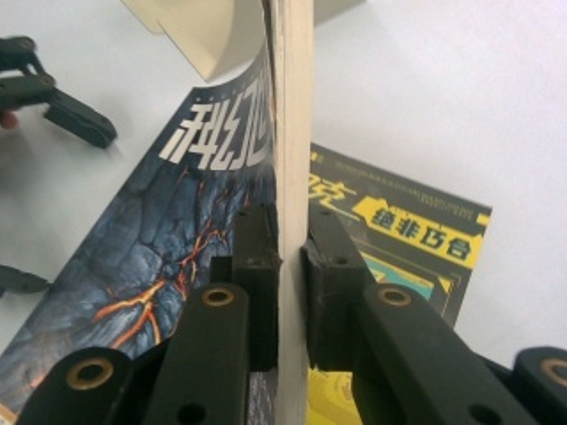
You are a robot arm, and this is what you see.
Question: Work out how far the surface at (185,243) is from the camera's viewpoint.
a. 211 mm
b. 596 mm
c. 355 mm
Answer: a

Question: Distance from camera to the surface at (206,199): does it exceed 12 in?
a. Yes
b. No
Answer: b

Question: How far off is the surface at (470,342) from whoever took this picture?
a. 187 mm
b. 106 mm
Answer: a

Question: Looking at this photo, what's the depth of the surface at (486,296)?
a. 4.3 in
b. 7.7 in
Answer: b

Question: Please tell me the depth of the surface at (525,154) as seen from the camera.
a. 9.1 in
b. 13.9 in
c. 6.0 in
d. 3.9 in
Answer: a

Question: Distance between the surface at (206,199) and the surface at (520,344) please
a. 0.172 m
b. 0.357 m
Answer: a

